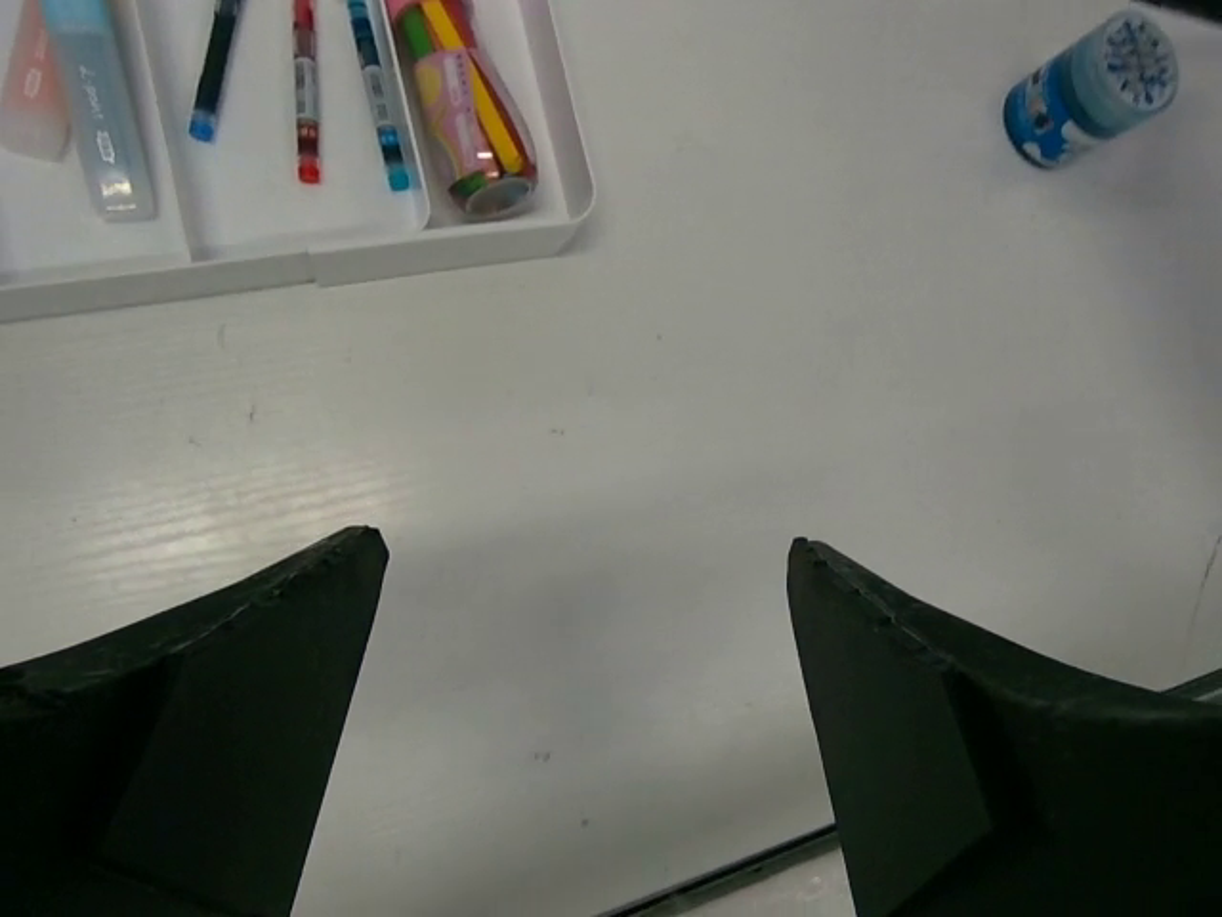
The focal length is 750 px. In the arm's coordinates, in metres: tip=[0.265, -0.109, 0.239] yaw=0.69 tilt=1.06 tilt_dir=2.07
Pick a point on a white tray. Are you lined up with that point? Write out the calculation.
White tray: pixel (235, 228)
Where the gripper would land if it went straight down: (451, 563)
Gap right in the picture ≈ -0.105 m
Gap up in the picture ≈ 0.150 m
Picture right, in the arm's axes = (cos(yaw), sin(yaw)) = (cos(0.69), sin(0.69)) = (0.771, 0.637)
Picture up, in the arm's axes = (-sin(yaw), cos(yaw)) = (-0.637, 0.771)
Move = gap right × picture right + gap up × picture up = -0.105 × (0.771, 0.637) + 0.150 × (-0.637, 0.771) = (-0.177, 0.049) m
Goal = tip + move = (0.265, -0.109) + (-0.177, 0.049) = (0.088, -0.060) m
Length of the move = √((-0.177)² + 0.049²) = 0.184 m
Lined up (within 0.02 m)? 0.184 ≥ 0.02, so no
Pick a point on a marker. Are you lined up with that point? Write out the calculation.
Marker: pixel (226, 29)
Where the gripper would land if it went straight down: (451, 563)
Gap right in the picture ≈ -0.116 m
Gap up in the picture ≈ 0.243 m
Picture right, in the arm's axes = (cos(yaw), sin(yaw)) = (cos(0.69), sin(0.69)) = (0.771, 0.637)
Picture up, in the arm's axes = (-sin(yaw), cos(yaw)) = (-0.637, 0.771)
Move = gap right × picture right + gap up × picture up = -0.116 × (0.771, 0.637) + 0.243 × (-0.637, 0.771) = (-0.244, 0.113) m
Goal = tip + move = (0.265, -0.109) + (-0.244, 0.113) = (0.021, 0.004) m
Length of the move = √((-0.244)² + 0.113²) = 0.269 m
Lined up (within 0.02 m)? 0.269 ≥ 0.02, so no
